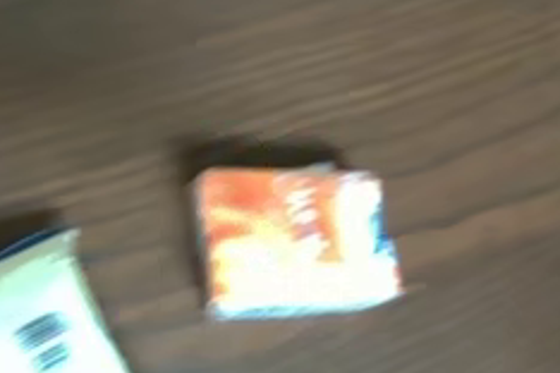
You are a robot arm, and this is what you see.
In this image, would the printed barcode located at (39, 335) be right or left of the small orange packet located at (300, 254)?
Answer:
left
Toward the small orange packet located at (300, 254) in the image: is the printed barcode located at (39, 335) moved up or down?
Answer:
up
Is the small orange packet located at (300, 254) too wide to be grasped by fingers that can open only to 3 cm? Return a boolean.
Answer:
true
